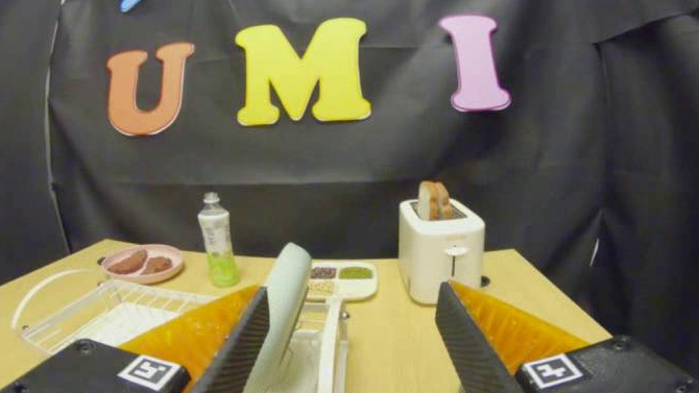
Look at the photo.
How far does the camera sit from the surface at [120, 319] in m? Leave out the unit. 0.394
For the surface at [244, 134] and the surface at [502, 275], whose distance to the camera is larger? surface at [244, 134]
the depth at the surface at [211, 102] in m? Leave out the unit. 0.736
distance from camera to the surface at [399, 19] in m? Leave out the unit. 0.686
